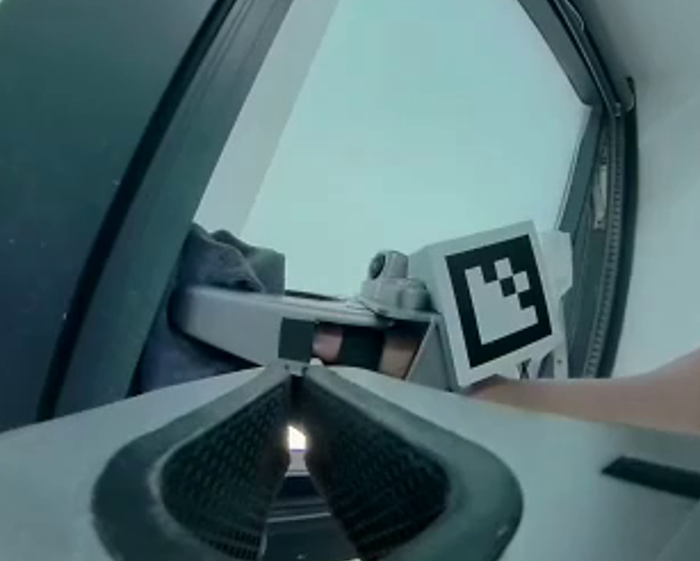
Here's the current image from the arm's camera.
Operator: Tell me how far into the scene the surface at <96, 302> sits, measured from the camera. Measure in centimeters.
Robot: 12.8
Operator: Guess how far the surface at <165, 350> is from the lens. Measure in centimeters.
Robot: 16.4
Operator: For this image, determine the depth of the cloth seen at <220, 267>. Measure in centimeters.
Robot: 17.7
